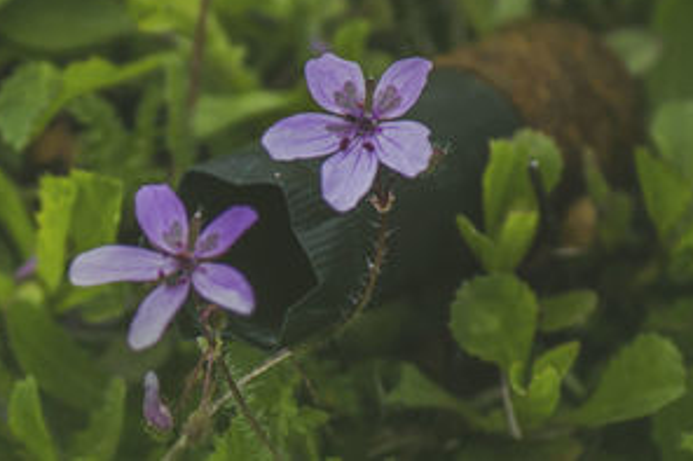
A grasp on the purple petal seen at (120,265) requires a jaw opening of about 0.4cm.
The z-distance from the camera to the purple petal seen at (120,265) is 21.0cm.
The actual length of the purple flower seen at (172,263) is close to 2.1cm.
